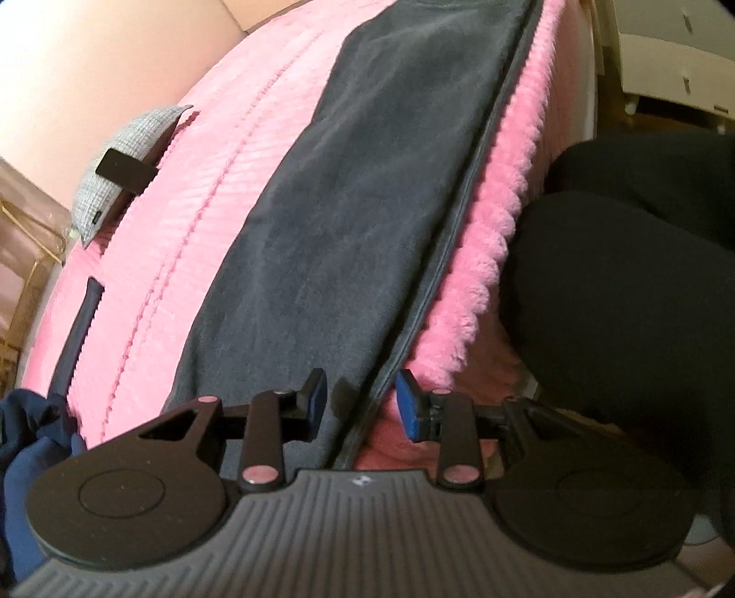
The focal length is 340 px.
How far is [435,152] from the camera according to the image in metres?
0.209

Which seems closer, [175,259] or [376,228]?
[376,228]

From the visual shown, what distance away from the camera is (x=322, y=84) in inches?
14.47

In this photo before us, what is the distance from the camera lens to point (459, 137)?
20.4 centimetres

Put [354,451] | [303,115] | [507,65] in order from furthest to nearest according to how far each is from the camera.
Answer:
[303,115] > [507,65] > [354,451]

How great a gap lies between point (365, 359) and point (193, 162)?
1.651ft

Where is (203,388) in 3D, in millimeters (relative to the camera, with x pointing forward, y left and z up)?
(229, 123, -62)

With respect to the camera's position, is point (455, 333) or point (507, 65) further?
point (507, 65)

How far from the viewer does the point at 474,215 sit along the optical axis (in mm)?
182

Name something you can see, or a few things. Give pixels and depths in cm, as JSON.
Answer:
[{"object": "pink blanket", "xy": [193, 184], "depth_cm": 42.7}, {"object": "dark grey jeans", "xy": [322, 221], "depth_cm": 23.3}]

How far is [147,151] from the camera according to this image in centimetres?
57.2

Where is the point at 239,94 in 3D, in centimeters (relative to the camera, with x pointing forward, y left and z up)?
(55.1, 25.6, 42.2)

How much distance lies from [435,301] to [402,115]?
0.169 metres

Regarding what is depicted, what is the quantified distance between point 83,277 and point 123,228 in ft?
0.789

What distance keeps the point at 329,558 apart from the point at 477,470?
36mm

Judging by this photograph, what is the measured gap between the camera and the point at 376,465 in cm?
15.2

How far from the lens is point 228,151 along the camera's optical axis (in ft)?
1.355

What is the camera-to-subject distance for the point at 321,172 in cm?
25.7
